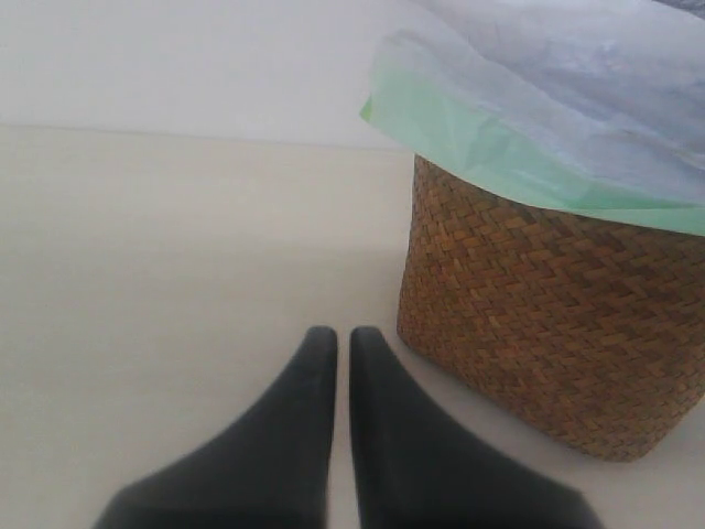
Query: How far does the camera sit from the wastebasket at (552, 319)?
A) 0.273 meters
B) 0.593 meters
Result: A) 0.273 meters
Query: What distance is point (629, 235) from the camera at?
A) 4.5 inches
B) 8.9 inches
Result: B) 8.9 inches
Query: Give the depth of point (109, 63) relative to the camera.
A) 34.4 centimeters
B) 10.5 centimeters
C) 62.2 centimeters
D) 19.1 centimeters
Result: C) 62.2 centimeters
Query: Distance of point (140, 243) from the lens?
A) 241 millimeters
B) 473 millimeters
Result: B) 473 millimeters
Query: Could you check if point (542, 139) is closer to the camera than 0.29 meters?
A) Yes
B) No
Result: A) Yes
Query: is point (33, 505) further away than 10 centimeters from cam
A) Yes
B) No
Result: A) Yes
